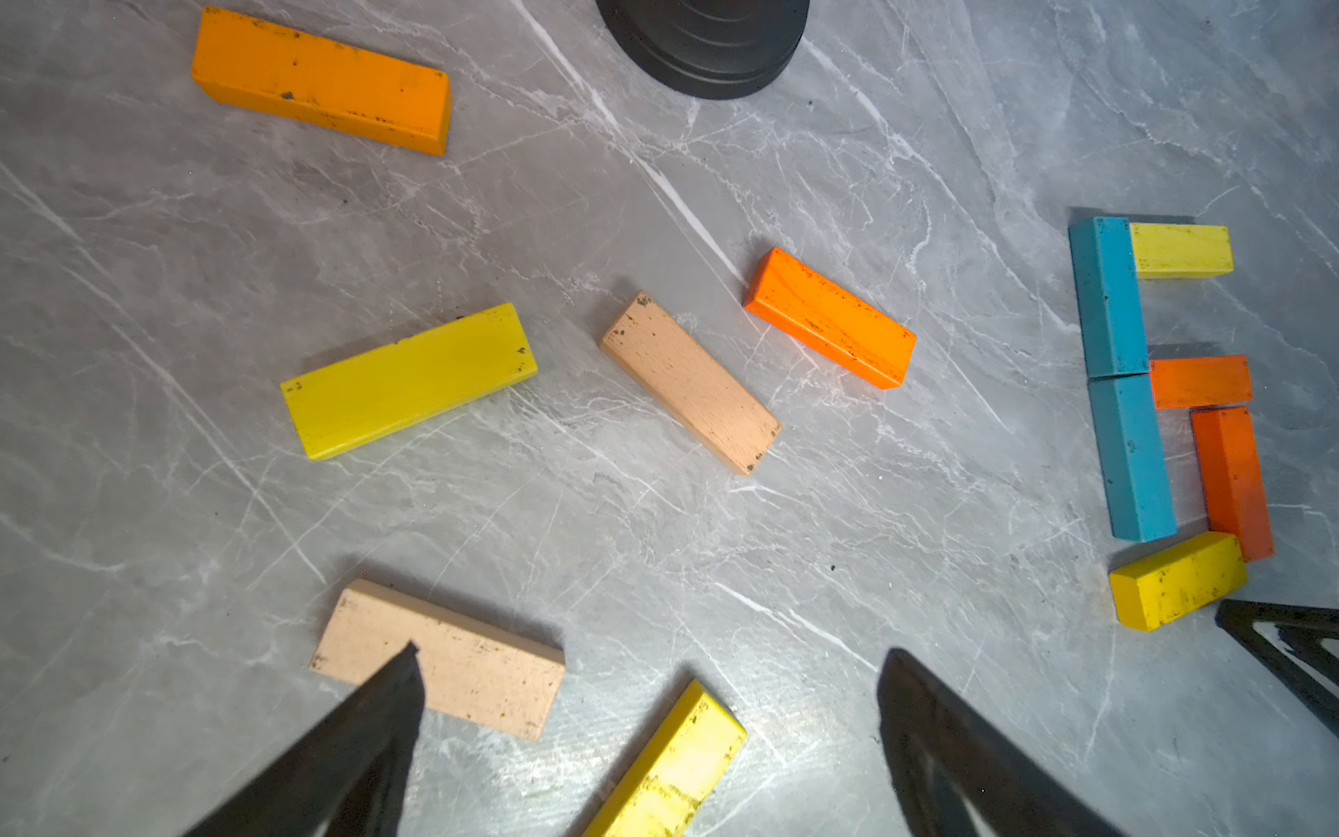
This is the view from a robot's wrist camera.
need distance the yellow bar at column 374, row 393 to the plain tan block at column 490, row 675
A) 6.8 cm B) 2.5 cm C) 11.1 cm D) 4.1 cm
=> C
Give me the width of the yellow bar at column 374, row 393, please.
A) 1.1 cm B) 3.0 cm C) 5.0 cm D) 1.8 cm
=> B
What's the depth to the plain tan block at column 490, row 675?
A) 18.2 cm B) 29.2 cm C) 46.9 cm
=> A
